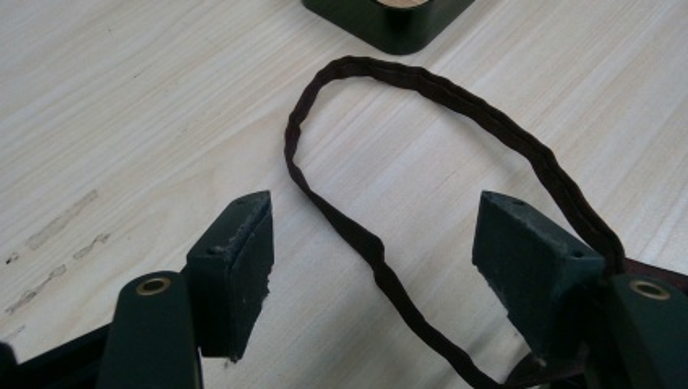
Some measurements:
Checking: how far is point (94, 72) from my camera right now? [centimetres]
21.6
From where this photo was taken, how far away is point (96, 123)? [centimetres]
19.8
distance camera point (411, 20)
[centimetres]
17.8
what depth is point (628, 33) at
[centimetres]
19.1
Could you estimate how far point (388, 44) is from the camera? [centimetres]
19.4
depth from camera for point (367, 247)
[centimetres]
15.2
